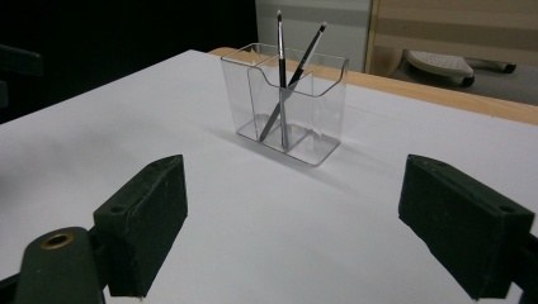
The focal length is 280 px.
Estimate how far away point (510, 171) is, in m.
0.268
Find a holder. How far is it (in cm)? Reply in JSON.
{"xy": [305, 133], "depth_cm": 28.1}
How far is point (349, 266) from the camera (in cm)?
20.9
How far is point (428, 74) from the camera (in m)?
1.769
